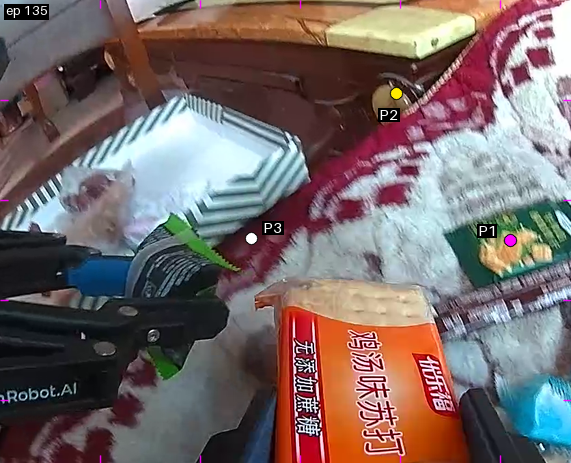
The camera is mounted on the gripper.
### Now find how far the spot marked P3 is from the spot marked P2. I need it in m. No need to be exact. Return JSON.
{"estimate_m": 0.38}

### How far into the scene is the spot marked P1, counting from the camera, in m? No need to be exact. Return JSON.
{"estimate_m": 0.23}

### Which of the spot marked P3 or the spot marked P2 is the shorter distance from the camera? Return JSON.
{"estimate": "spot marked P3"}

